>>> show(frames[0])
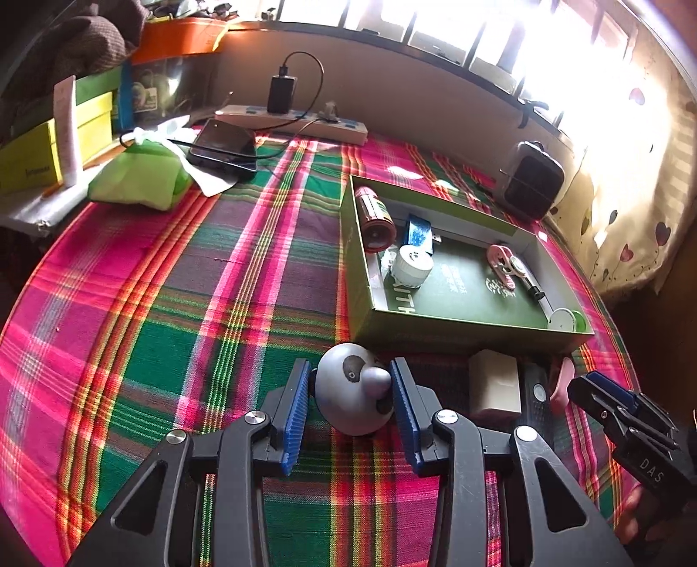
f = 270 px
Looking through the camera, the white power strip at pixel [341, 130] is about 36.7 centimeters away.
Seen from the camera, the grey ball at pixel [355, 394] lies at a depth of 10.3 centimeters.
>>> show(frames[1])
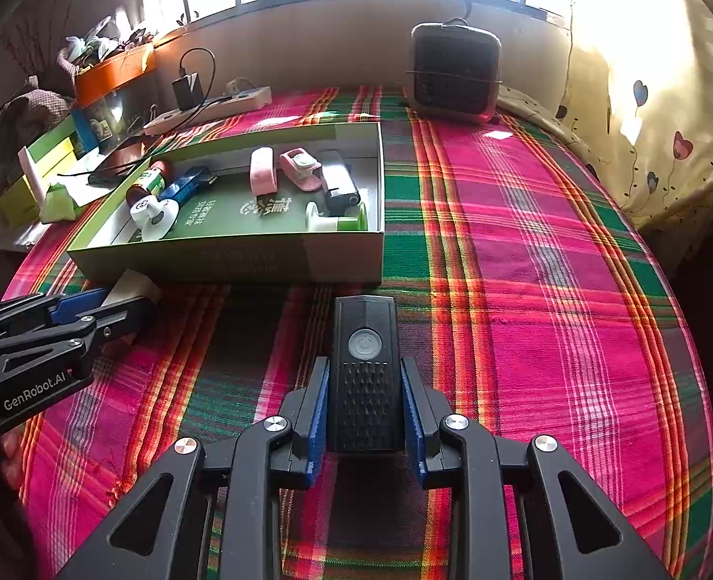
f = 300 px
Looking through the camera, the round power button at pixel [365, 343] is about 11.2 centimeters away.
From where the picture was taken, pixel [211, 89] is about 49.8 centimeters away.
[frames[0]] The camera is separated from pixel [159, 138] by 15.1 centimeters.
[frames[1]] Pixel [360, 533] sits 8.4 centimeters from the camera.
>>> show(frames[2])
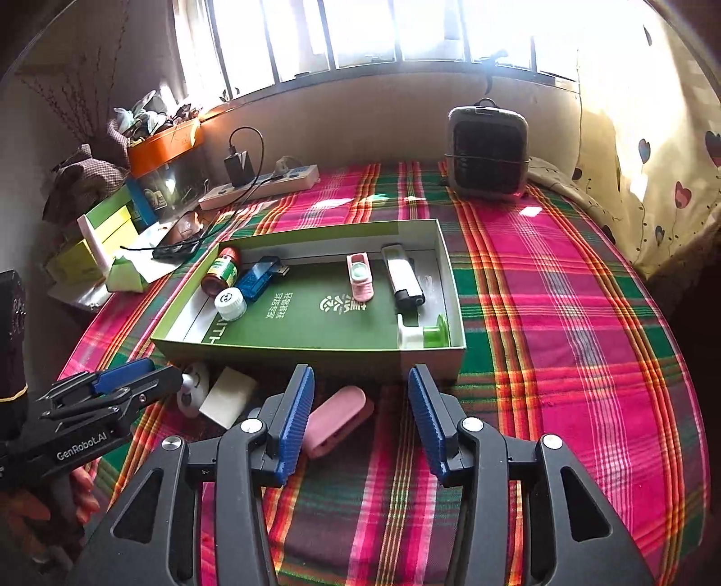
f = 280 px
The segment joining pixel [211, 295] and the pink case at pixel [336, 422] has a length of 19.6 centimeters.
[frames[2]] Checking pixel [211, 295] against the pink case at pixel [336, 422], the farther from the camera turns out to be pixel [211, 295].
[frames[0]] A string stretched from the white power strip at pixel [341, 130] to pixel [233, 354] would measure 38.1 centimeters.
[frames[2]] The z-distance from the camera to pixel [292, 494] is 12.7 centimeters.
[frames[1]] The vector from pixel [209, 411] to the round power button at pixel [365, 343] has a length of 7.9 centimeters.
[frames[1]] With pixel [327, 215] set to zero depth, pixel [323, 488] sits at -10.0 centimeters.
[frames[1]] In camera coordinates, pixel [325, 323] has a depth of 14.5 centimeters.
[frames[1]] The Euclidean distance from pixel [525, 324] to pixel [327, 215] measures 14.0 centimeters.
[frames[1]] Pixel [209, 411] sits 11.7 centimeters from the camera.
